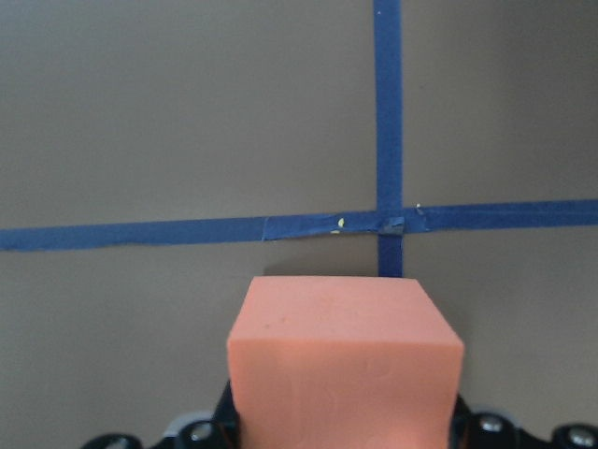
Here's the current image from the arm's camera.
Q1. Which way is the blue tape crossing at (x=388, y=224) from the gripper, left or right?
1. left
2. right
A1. 2.

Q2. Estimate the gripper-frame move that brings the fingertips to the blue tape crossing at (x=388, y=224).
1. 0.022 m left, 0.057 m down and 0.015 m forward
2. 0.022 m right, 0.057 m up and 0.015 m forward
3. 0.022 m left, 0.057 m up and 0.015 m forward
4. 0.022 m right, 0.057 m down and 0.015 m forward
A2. 2.

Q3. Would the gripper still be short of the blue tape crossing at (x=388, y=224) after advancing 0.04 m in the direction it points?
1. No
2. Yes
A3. 1.

